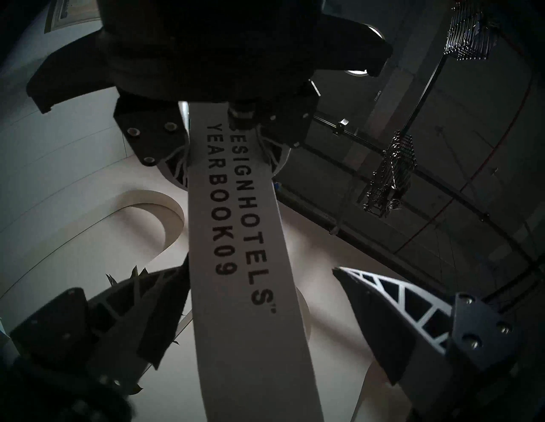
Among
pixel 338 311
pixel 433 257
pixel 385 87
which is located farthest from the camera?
pixel 433 257

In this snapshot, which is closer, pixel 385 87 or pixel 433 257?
pixel 385 87

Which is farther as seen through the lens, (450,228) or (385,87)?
(450,228)

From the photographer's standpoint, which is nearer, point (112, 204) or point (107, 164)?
point (112, 204)

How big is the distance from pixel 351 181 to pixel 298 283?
2.527 meters

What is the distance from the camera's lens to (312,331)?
145.6 cm

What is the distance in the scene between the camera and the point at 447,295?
194.3cm

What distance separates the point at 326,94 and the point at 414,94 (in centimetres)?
131.7

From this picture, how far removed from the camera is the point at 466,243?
314.2cm

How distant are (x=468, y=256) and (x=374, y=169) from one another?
2429 mm

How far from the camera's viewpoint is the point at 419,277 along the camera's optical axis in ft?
6.795

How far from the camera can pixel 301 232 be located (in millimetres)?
2141

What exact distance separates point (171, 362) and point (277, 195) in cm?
184.6

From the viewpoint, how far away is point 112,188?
184.0 cm

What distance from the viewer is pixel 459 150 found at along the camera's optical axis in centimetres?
252.8

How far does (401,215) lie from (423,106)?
187.5 cm

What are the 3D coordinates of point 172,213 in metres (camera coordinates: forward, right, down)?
(2.085, -0.994, 0.012)

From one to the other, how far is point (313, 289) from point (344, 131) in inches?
51.66

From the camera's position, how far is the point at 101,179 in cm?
185.4

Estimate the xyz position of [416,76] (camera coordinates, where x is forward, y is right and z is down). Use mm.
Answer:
(2412, 2019, -1863)

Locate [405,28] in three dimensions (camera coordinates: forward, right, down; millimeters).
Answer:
(2056, 1746, -2361)

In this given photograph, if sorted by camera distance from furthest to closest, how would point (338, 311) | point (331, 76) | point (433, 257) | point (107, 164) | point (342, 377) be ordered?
point (433, 257) > point (331, 76) > point (107, 164) > point (338, 311) > point (342, 377)

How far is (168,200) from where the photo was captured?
2015 mm
